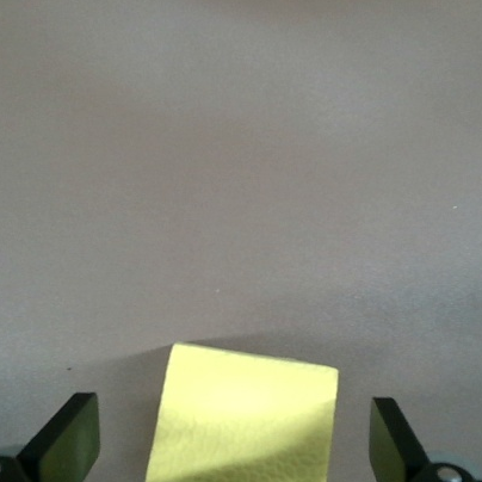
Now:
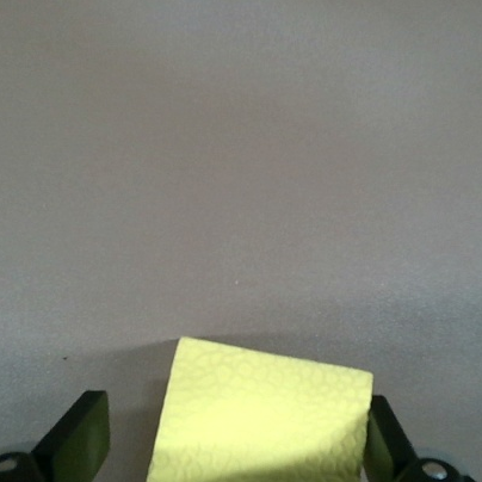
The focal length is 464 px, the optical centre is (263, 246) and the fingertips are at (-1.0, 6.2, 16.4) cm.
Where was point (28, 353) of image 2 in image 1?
[36, 367]
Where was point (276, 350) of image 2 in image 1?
[256, 349]
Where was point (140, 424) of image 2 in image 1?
[139, 424]
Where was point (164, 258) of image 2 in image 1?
[151, 273]
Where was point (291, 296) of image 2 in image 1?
[267, 299]
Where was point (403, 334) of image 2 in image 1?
[370, 326]
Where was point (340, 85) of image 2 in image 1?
[301, 105]
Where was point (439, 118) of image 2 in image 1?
[393, 128]
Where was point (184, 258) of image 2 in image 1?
[169, 272]
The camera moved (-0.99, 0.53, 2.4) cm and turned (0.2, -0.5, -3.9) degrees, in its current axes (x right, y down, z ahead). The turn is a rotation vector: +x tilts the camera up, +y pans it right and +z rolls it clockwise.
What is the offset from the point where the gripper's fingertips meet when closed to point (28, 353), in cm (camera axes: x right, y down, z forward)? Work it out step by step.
Match in image 1: (36, 367)
Lens distortion: small
With the camera's turn undone = (36, 367) rotated by (-0.2, 0.5, 3.9) degrees = (33, 353)
Parallax in x = 33 - 28 = 5 px, too small to triangulate
Depth by eye: about 18.3 cm
Right of the camera: about -9.4 cm
Down from the camera: about 4.3 cm
Offset = (right, down, depth) - fingertips = (-9.4, 4.3, 18.3) - (-1.0, 6.2, 16.4) = (-8.4, -1.9, 1.9) cm
Between the fingers? no
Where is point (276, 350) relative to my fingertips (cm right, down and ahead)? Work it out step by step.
Match in image 1: (256, 349)
Lens distortion: small
With the camera's turn undone = (256, 349) rotated by (-0.2, 0.5, 3.9) degrees = (253, 350)
Parallax in x = 253 - 276 = -23 px
Pixels from centre = 253 - 263 = -10 px
Depth = (focal length * move right - pixels from centre * move ahead) / parallax = (464 * (-0.99) - (-10) * 2.4) / (-23) = (-459.36 - (-24)) / (-23) = -435.36 / (-23) = 18.9 cm
Right of the camera = (x - centre x) * depth / focal length = (276 - 263) * 18.9 / 464 = 0.5 cm
Down from the camera = (y - centre y) * depth / focal length = (350 - 246) * 18.9 / 464 = 4.2 cm
Offset = (right, down, depth) - fingertips = (0.5, 4.2, 18.9) - (-1.0, 6.2, 16.4) = (1.5, -2.0, 2.5) cm
Between the fingers? no
